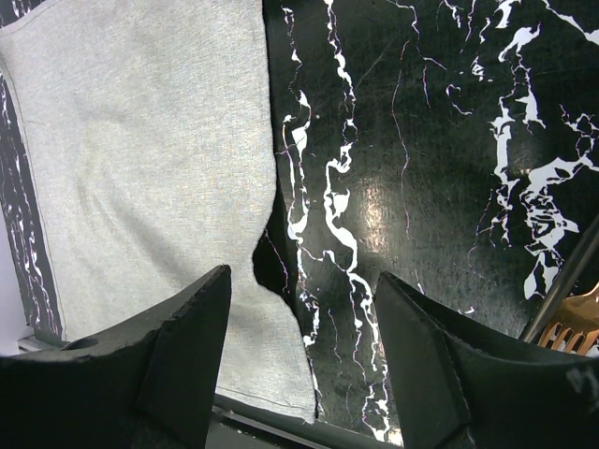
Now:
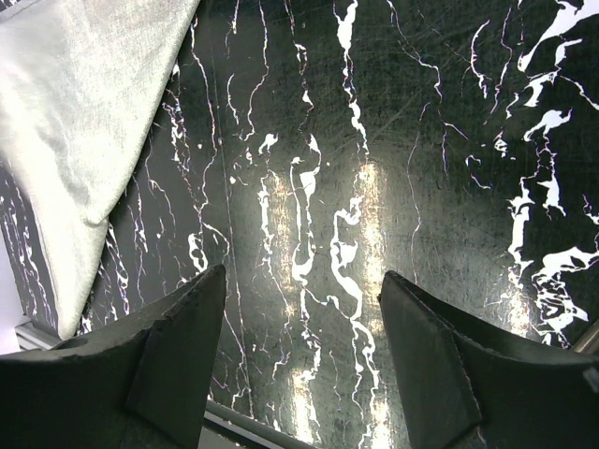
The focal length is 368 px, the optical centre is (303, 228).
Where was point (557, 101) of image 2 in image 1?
[526, 18]
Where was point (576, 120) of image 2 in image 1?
[545, 33]
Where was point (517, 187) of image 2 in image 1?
[496, 108]
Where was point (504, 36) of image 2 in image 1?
out of view
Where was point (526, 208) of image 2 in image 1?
[507, 126]
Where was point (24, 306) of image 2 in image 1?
[28, 315]
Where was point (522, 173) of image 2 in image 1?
[500, 93]
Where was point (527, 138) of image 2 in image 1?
[501, 59]
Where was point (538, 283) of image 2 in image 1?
[527, 201]
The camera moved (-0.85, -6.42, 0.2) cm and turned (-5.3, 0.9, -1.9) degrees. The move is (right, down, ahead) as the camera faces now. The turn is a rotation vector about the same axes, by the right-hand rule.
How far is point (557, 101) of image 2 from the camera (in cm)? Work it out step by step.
Same point in image 1: (526, 18)
Lens distortion: small
Without the rotation = (526, 18) rotated by (5.3, -0.9, 1.9) degrees = (539, -19)
Parallax in y = -19 - 101 = -120 px
Pixels from centre = -19 - 228 = -247 px
Depth = (focal length * move down - pixels from centre * move ahead) / parallax = (368 * (-6.42) - (-247) * 0.2) / (-120) = (-2362.56 - (-49.4)) / (-120) = -2313.16 / (-120) = 19.3 cm
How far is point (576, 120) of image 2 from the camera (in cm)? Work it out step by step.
Same point in image 1: (545, 33)
Lens distortion: small
Without the rotation = (545, 33) rotated by (5.3, -0.9, 1.9) degrees = (557, -2)
Parallax in y = -2 - 120 = -122 px
Pixels from centre = -2 - 228 = -230 px
Depth = (focal length * move down - pixels from centre * move ahead) / parallax = (368 * (-6.42) - (-230) * 0.2) / (-122) = (-2362.56 - (-46)) / (-122) = -2316.56 / (-122) = 19.0 cm
